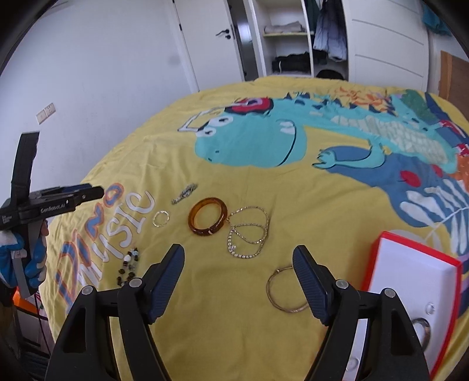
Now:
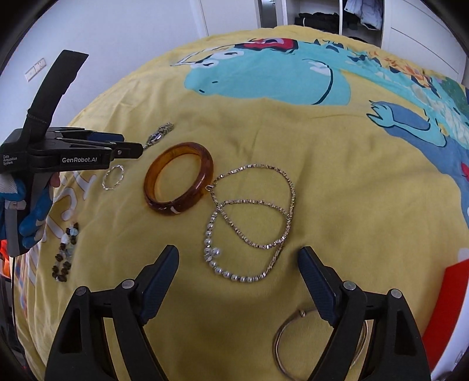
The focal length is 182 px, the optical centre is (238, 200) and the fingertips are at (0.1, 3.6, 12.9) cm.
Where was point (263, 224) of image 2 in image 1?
[254, 233]
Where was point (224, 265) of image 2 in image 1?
[238, 252]
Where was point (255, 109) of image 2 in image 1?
[245, 174]
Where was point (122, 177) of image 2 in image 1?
[168, 218]
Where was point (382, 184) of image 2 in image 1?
[319, 204]
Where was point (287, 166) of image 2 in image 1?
[264, 205]
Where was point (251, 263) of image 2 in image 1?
[250, 250]
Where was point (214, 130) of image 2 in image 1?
[223, 188]
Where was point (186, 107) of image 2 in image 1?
[203, 173]
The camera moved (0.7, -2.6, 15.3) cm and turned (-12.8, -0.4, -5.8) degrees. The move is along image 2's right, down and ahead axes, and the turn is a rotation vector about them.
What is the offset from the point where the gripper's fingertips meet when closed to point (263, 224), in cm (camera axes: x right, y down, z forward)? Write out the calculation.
Match in image 1: (254, 233)
Lens distortion: small
Without the rotation = (254, 233) rotated by (12.8, 0.4, 5.8) degrees = (254, 194)
Parallax in y = 194 - 224 = -30 px
Pixels from centre = 194 - 200 = -6 px
Depth = (focal length * move down - pixels from centre * move ahead) / parallax = (182 * (-2.6) - (-6) * 15.3) / (-30) = (-473.2 - (-91.8)) / (-30) = -381.4 / (-30) = 12.7 cm
Right of the camera = (x - centre x) * depth / focal length = (263 - 238) * 12.7 / 182 = 1.7 cm
Down from the camera = (y - centre y) * depth / focal length = (224 - 200) * 12.7 / 182 = 1.7 cm
From the fingertips = (right, down, depth) - fingertips = (1.7, 1.7, 12.7) - (0.1, 3.6, 12.9) = (1.6, -1.9, -0.2) cm
Would the fingertips close on that exact spot? no
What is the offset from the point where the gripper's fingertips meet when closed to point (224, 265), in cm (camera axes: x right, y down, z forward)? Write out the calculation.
Match in image 1: (238, 252)
Lens distortion: small
Without the rotation = (238, 252) rotated by (12.8, 0.4, 5.8) degrees = (236, 210)
Parallax in y = 210 - 265 = -55 px
Pixels from centre = 210 - 200 = 10 px
Depth = (focal length * move down - pixels from centre * move ahead) / parallax = (182 * (-2.6) - 10 * 15.3) / (-55) = (-473.2 - 153) / (-55) = -626.2 / (-55) = 11.4 cm
Right of the camera: about -0.9 cm
Down from the camera: about 4.3 cm
From the fingertips = (right, down, depth) - fingertips = (-0.9, 4.3, 11.4) - (0.1, 3.6, 12.9) = (-1.0, 0.7, -1.5) cm
Would the fingertips close on that exact spot? yes
